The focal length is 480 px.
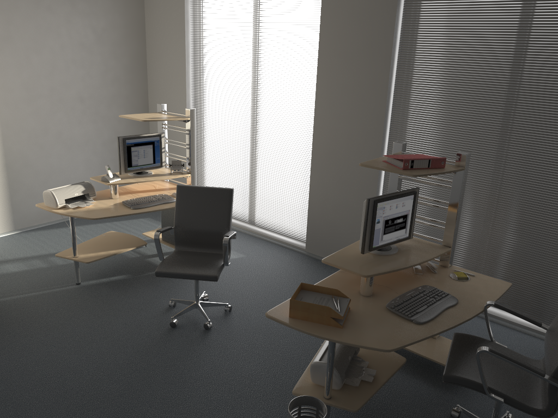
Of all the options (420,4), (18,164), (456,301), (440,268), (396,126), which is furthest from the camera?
(18,164)

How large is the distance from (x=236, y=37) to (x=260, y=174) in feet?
5.19

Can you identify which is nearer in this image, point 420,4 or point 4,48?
point 420,4

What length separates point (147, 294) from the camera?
4414mm

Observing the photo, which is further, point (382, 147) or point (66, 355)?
point (382, 147)

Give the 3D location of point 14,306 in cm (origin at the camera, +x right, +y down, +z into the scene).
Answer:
(-225, 83, 411)

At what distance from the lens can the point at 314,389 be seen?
2.84m

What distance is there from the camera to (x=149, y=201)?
4568mm

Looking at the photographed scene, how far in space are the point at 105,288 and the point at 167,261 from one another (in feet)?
3.43

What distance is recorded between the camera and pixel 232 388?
10.6ft

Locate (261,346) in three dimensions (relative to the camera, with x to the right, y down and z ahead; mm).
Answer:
(-136, 1059, 3706)

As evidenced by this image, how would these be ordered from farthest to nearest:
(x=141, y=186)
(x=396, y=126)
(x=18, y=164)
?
(x=18, y=164) → (x=141, y=186) → (x=396, y=126)

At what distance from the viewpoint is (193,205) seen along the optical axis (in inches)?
160

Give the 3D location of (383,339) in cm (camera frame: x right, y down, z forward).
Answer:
(56, 70, 256)

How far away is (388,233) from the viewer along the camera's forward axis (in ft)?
10.6

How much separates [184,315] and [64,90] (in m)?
3.33

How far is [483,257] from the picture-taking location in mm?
4233

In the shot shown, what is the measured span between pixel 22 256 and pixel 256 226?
262 centimetres

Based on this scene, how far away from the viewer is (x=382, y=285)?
3167mm

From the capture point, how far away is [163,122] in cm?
523

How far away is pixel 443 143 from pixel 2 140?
15.2 ft

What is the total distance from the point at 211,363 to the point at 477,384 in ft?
5.94

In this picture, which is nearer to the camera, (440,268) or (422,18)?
(440,268)
